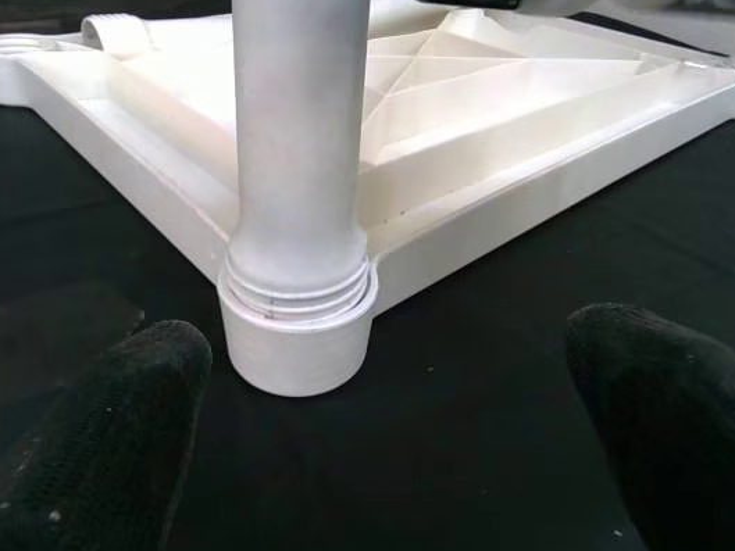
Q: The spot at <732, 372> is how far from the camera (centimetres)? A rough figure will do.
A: Roughly 7 centimetres
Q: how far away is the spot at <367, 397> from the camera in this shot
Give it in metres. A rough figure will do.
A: Roughly 0.19 metres
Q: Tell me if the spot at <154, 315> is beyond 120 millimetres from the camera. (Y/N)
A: Y
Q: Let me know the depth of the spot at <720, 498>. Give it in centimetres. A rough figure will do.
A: Roughly 7 centimetres
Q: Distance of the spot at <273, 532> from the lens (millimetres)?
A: Roughly 145 millimetres
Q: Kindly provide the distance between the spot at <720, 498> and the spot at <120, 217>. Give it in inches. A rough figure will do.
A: Roughly 10 inches
